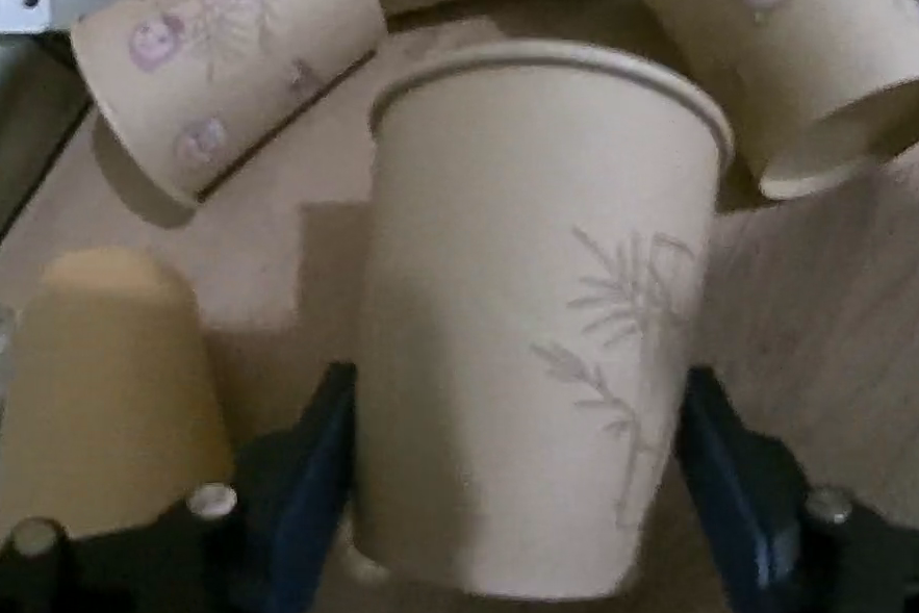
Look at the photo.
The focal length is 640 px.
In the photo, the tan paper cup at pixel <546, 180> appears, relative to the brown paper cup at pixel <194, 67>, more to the right.
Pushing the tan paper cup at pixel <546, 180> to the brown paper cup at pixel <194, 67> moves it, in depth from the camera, farther
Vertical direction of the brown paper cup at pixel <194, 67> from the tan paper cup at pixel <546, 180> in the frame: up
